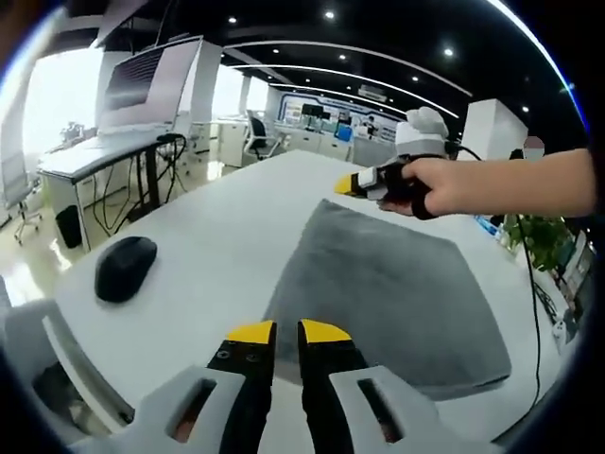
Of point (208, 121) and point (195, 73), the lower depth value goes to point (195, 73).
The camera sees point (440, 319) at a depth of 19 centimeters.
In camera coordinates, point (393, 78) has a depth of 346 centimeters.
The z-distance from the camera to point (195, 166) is 286 centimeters.
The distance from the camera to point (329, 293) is 21 centimeters.
